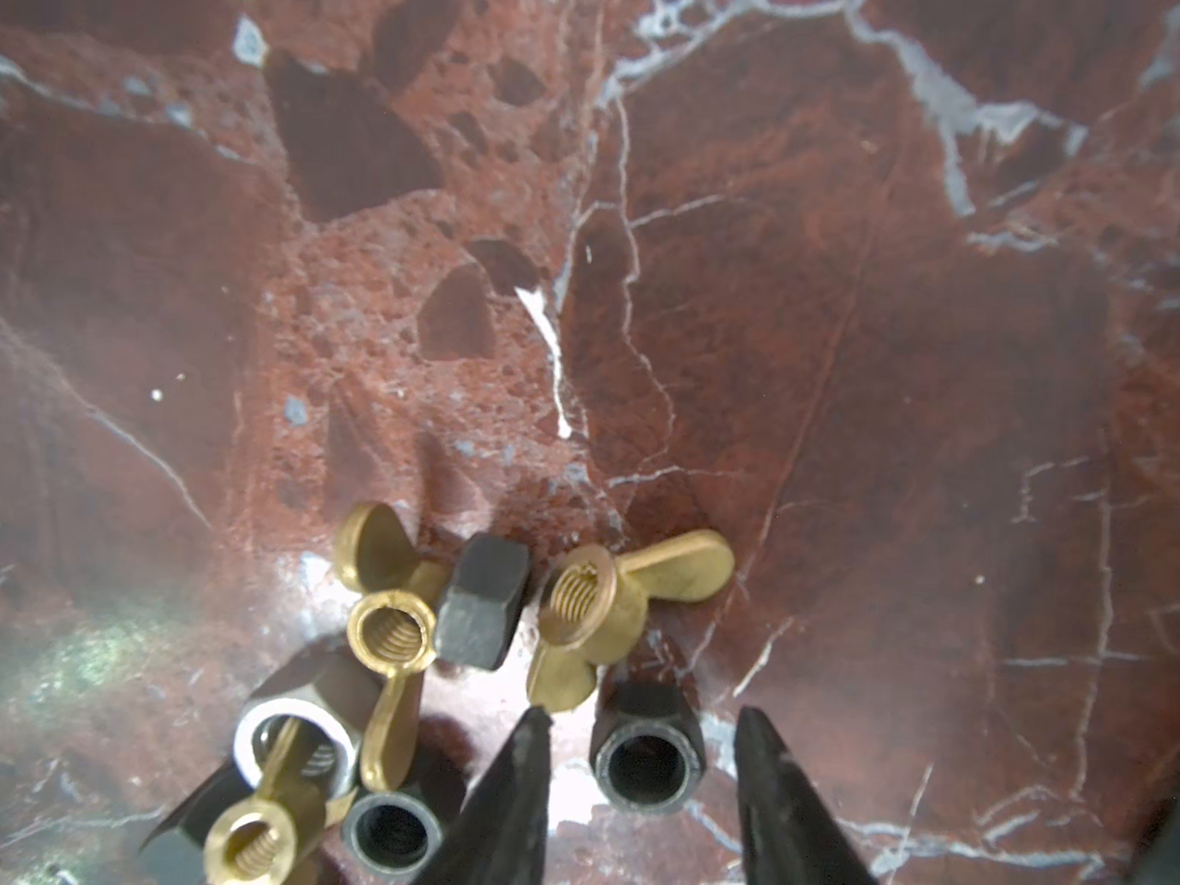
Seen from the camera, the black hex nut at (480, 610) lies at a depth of eight centimetres.
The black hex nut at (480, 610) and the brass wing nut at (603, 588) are two centimetres apart.
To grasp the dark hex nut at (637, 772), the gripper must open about two centimetres.
